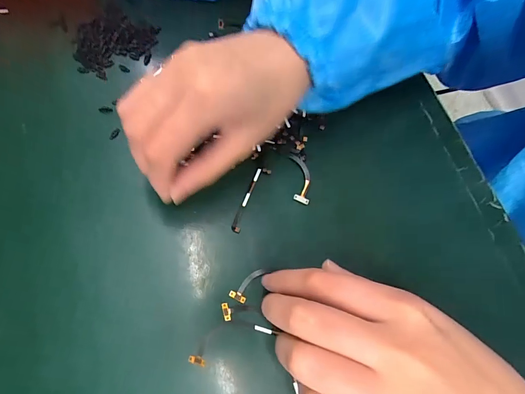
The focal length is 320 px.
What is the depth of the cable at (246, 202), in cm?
22.8
